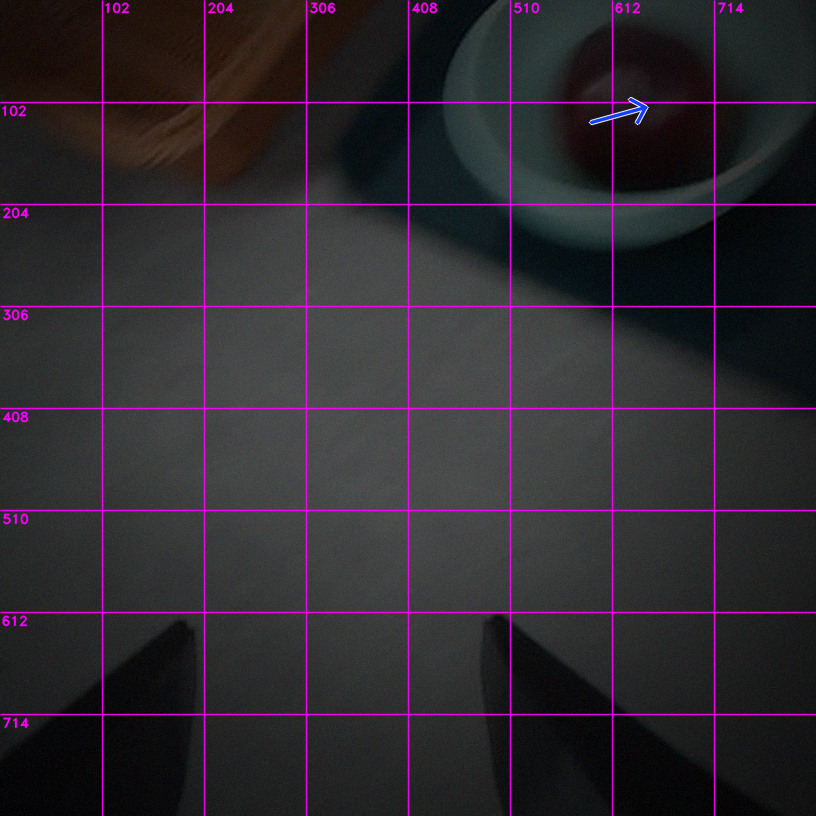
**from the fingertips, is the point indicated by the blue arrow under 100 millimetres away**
no

